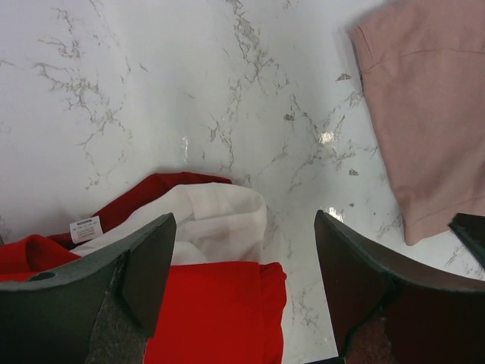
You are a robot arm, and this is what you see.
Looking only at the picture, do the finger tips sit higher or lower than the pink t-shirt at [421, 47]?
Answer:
lower
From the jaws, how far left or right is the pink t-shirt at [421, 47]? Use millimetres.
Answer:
165 to the right
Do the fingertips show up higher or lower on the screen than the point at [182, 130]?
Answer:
lower
